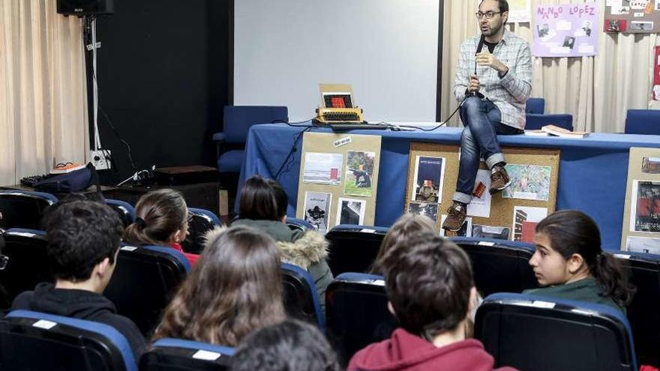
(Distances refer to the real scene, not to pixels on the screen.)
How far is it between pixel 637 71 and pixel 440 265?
611 cm

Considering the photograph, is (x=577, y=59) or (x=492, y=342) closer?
(x=492, y=342)

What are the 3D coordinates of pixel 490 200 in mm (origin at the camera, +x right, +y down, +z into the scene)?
(944, 88, 4352)

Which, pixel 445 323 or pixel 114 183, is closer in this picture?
pixel 445 323

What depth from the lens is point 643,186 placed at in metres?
3.96

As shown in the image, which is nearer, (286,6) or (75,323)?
(75,323)

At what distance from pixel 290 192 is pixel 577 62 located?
345 centimetres

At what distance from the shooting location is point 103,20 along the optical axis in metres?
6.34

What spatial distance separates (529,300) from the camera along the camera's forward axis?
1.87 m

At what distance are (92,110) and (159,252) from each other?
4.25m

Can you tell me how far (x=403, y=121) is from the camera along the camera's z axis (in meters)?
6.32

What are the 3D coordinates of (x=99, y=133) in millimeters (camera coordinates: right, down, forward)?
(-1992, -454, 6406)

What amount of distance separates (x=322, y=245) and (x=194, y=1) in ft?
17.1

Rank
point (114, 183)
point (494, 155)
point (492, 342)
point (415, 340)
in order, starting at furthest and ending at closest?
point (114, 183) > point (494, 155) > point (492, 342) > point (415, 340)

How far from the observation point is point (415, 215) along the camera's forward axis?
8.37ft

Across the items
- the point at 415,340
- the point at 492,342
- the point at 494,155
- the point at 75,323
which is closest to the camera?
the point at 415,340

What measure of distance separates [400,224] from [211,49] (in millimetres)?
5513

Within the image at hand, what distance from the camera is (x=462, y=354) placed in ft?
4.25

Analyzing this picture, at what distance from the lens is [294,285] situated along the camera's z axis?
223cm

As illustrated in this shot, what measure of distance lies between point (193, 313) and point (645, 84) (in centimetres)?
610

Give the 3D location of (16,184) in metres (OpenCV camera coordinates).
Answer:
(-2.38, -0.01, 5.64)

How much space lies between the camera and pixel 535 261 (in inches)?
93.1

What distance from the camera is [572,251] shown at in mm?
2318
